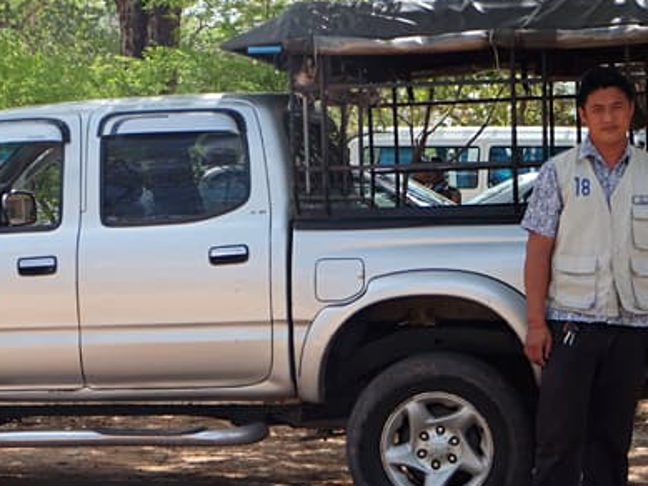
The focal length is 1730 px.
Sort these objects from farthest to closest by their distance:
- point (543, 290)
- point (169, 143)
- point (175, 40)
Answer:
point (175, 40)
point (169, 143)
point (543, 290)

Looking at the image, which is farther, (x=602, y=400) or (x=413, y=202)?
(x=413, y=202)

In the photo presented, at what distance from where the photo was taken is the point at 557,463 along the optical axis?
6.78 m

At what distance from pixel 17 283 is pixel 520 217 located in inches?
89.0

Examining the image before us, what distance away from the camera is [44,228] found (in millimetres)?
7822

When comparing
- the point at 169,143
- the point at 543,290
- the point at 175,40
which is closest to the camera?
the point at 543,290

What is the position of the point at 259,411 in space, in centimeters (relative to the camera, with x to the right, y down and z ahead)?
(-29, 76, 777)

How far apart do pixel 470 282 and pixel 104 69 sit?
563 inches

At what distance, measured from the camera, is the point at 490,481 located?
287 inches

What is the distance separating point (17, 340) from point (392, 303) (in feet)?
5.57

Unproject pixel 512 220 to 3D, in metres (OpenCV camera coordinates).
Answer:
(0.81, -0.10, 7.48)

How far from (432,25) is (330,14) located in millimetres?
480

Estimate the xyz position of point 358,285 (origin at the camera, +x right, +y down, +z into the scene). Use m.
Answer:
(0.15, 0.18, 7.44)

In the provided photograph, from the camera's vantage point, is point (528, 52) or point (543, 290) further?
point (528, 52)

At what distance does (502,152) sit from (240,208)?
7.76 metres

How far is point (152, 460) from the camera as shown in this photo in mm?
9785

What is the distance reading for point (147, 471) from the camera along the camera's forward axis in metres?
9.42

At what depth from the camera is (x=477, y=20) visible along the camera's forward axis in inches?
323

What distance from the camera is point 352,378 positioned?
7.66 meters

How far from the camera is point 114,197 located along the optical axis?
25.7 ft

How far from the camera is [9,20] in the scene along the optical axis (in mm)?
39537

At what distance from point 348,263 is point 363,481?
932mm
